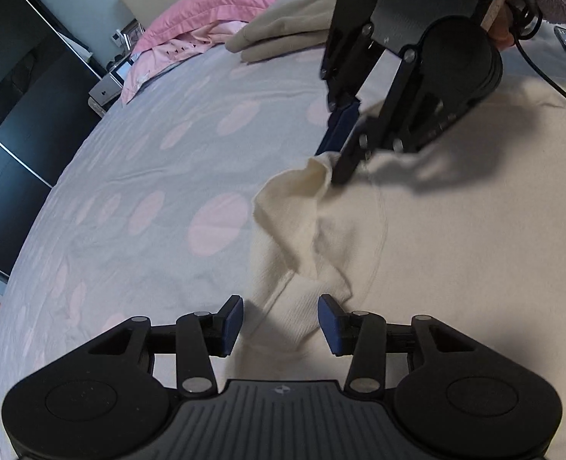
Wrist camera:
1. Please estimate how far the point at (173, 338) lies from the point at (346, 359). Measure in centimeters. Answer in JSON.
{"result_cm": 8.5}
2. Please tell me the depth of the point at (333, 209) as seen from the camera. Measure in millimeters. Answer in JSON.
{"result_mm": 179}
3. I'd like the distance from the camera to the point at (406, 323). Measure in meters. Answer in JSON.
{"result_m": 0.125}
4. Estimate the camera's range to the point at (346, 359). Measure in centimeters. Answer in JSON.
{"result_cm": 13.0}
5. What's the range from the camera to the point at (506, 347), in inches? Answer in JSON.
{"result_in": 3.6}
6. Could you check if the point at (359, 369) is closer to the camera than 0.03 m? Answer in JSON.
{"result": false}
